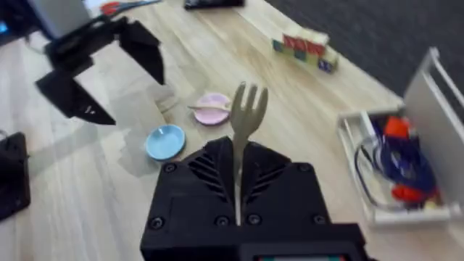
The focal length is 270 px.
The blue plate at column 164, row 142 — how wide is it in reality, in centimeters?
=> About 7.8 centimeters.
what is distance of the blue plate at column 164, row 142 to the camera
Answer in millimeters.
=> About 526 millimeters.
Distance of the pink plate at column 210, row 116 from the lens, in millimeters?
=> About 545 millimeters.
